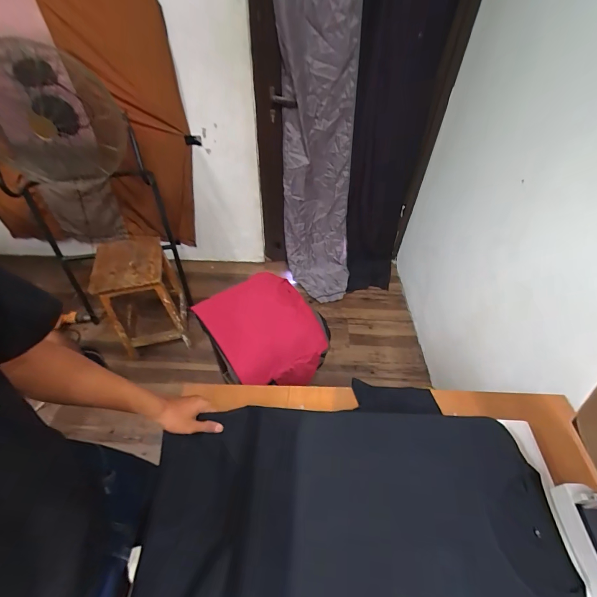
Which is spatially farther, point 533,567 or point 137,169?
point 137,169

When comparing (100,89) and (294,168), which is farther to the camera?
(294,168)

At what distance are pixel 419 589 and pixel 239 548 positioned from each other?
29.8 centimetres

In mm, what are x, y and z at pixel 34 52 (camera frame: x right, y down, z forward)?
(-855, -795, 1038)

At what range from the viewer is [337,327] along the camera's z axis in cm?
187.2

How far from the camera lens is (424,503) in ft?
1.774

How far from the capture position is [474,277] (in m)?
1.901

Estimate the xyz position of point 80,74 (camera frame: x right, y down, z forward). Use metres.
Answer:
(-0.827, -0.849, 1.218)

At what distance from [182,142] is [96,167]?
0.447 metres

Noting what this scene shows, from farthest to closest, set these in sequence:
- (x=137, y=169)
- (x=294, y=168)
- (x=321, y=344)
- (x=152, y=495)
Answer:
1. (x=294, y=168)
2. (x=137, y=169)
3. (x=321, y=344)
4. (x=152, y=495)

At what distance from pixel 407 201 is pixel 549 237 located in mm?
771

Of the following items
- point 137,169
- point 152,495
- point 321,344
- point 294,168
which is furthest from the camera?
point 294,168

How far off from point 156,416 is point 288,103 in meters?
1.424

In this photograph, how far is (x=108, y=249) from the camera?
1.494 meters

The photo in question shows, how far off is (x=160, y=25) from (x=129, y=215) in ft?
3.217

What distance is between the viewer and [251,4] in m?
1.143

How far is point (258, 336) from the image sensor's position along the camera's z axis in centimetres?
127.0

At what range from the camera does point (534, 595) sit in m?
0.447

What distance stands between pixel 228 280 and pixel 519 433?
185.4cm

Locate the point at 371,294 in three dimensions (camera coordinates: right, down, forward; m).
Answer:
(0.479, -0.023, 2.105)

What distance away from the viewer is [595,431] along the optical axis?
561 millimetres

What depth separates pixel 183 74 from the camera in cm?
134.2
